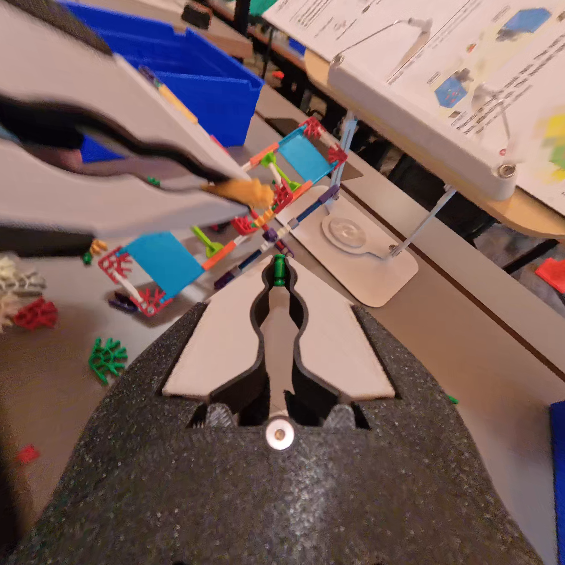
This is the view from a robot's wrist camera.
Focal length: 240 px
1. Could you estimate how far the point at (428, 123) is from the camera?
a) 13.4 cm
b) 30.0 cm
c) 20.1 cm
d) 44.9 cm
c) 20.1 cm
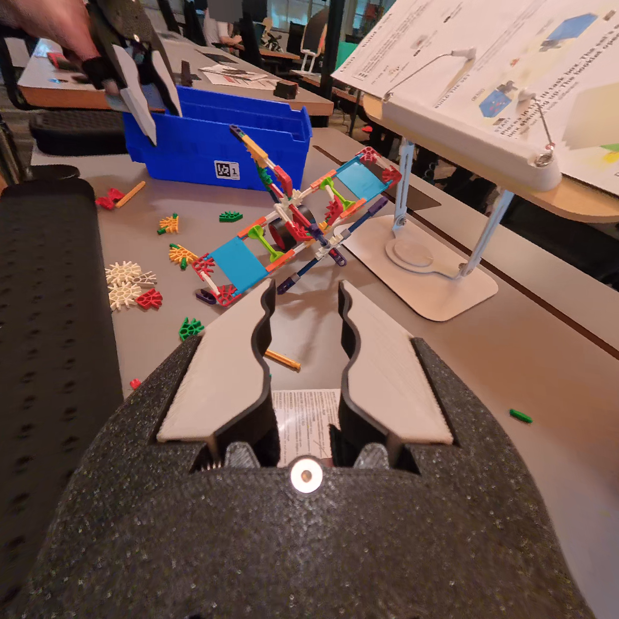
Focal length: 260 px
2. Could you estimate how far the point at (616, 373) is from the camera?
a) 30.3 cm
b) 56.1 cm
a) 30.3 cm
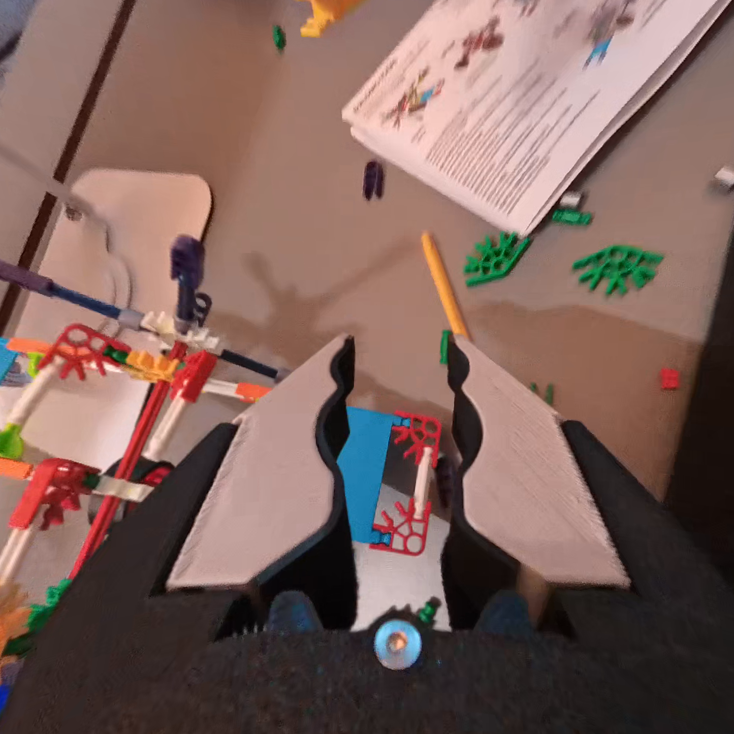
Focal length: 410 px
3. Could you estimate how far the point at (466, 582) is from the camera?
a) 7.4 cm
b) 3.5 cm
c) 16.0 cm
a) 7.4 cm
